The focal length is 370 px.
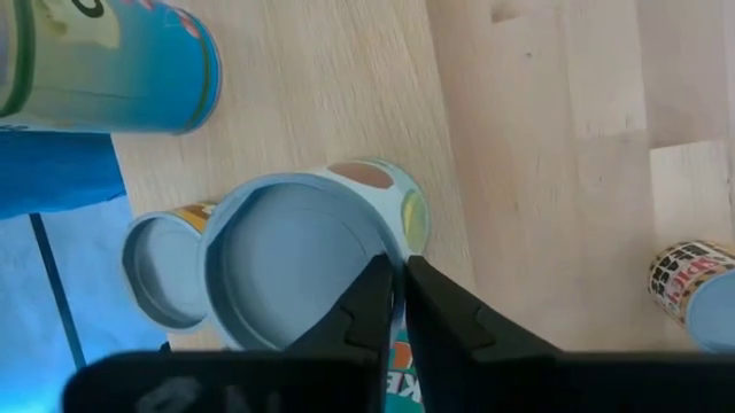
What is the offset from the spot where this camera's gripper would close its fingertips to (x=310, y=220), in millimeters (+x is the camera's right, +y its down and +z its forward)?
(-27, -14, 0)

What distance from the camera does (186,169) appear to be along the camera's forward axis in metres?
0.21

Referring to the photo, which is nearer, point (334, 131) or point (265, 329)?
point (265, 329)

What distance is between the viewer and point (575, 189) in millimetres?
286

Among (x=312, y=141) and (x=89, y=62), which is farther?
(x=312, y=141)

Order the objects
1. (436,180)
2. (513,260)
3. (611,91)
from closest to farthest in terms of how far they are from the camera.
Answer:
(436,180) → (611,91) → (513,260)

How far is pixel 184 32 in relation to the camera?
0.17 meters

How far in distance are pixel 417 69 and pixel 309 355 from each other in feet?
0.50

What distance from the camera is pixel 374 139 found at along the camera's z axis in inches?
6.95

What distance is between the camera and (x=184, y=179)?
0.21m

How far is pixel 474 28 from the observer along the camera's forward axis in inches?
11.22

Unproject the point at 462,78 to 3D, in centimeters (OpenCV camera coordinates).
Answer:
(7.7, -10.1, 29.5)

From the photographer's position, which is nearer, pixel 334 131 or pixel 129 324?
pixel 334 131

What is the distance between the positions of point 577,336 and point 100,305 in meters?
1.48

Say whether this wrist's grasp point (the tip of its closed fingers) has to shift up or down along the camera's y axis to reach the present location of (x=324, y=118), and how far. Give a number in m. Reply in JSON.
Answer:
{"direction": "up", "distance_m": 0.061}

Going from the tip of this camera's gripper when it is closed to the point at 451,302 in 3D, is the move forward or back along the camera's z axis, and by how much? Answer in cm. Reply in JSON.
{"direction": "back", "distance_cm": 3.6}

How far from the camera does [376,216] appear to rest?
10.1cm

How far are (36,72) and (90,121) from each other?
0.03 meters

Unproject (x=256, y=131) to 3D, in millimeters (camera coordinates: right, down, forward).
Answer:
(-57, -38, 194)

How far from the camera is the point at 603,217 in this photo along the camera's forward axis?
28.5 cm

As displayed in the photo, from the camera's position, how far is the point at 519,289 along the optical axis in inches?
12.38

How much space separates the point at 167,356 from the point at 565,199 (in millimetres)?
311

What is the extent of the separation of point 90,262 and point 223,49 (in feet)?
4.60

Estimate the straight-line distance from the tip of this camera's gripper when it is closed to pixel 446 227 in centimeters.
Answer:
7.2

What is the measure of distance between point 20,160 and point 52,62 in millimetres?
545

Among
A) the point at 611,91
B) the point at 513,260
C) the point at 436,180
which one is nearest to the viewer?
the point at 436,180

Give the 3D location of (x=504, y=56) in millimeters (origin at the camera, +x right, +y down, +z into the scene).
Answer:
(107, -114, 283)
